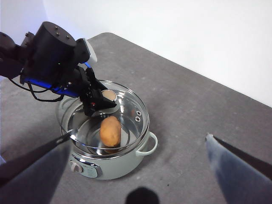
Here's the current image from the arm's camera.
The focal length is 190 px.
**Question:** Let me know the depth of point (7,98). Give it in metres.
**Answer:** Looks like 0.731 m.

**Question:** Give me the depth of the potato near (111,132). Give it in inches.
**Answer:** 20.9 in or so.

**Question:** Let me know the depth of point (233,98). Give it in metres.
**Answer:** It's 0.800 m away.

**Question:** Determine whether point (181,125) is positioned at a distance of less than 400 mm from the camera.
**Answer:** No.

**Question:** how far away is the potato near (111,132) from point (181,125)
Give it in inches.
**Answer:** About 11.0 in.

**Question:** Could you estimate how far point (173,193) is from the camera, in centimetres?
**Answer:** 52.8 cm or so.

